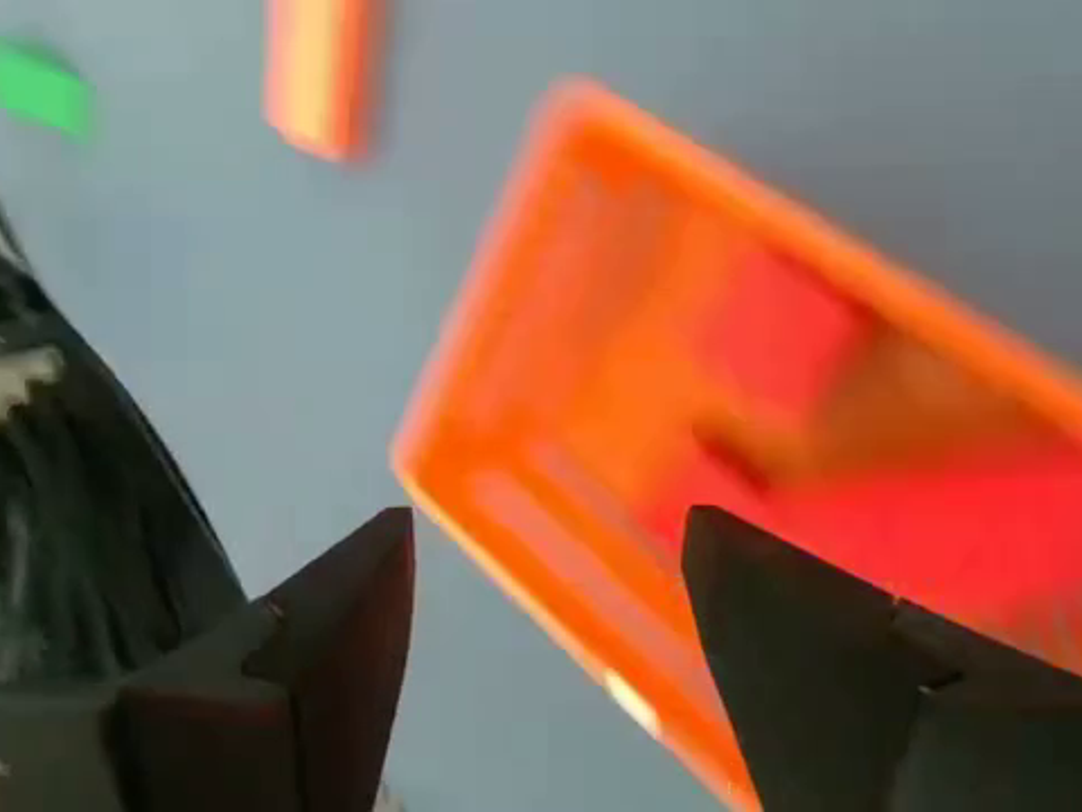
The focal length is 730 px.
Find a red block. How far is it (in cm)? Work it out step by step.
Location: (999, 533)
Endpoints: (952, 464), (982, 616)
Apparent size = √((982 − 952)² + (616 − 464)²) = 155 px
True size ≈ 3.2 cm
Depth = focal length × true size ÷ apparent size = 730 × 3.2 ÷ 155 = 15.1 cm
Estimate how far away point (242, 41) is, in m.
0.267
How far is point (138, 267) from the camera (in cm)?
35.1
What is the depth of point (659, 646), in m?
0.194
